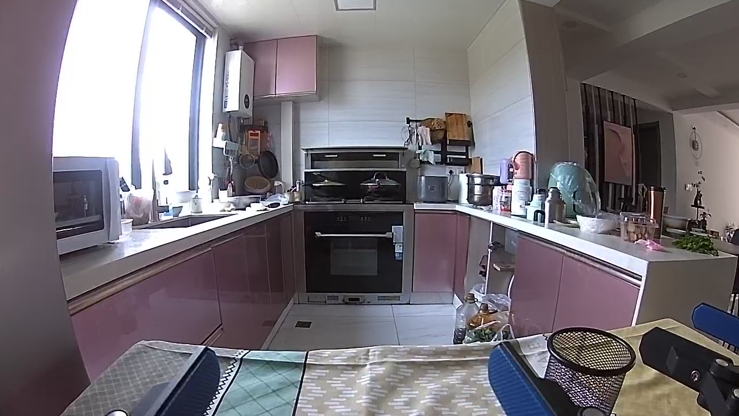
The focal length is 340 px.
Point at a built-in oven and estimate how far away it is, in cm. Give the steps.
Position in the image: (355, 252)
Edge pixels: (300, 253), (410, 254)
Size in the image = sqrt((410 - 300)^2 + (254 - 253)^2) = 110 px
Physical size ≈ 84.7 cm
Distance = focal length * physical size / size in the image = 340 * 84.7 / 110 = 261.8 cm
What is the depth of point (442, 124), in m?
2.806
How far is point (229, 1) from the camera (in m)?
1.757
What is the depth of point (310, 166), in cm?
288.6
